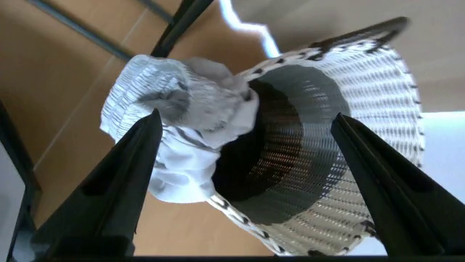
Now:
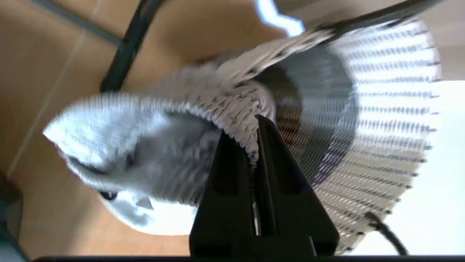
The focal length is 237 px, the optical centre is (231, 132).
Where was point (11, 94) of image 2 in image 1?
[44, 105]
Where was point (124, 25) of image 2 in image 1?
[147, 53]
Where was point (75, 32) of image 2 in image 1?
[106, 56]
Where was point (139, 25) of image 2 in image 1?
[159, 54]
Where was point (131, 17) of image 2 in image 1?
[153, 47]
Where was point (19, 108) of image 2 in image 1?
[49, 118]
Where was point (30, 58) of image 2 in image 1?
[65, 76]
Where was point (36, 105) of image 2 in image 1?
[64, 116]
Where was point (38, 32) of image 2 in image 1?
[75, 55]
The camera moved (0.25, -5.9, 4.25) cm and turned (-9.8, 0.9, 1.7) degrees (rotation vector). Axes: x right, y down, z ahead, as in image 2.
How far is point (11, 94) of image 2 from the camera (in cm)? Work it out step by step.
In image 1: (44, 105)
Lens distortion: too large to triangulate
Depth by eye ≈ 44.3 cm
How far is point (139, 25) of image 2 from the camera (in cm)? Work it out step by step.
In image 1: (159, 54)
Lens distortion: small
Without the rotation = (159, 54) rotated by (9.8, -0.9, -1.7) degrees = (146, 8)
Disparity in y = 8 - 25 = -17 px
Pixels from centre = 8 - 132 = -124 px
Depth = (focal length × move down - pixels from centre × move ahead) / disparity = (237 × (-5.9) - (-124) × 4.25) / (-17) = (-1398.3 - (-527)) / (-17) = -871.3 / (-17) = 51.3 cm
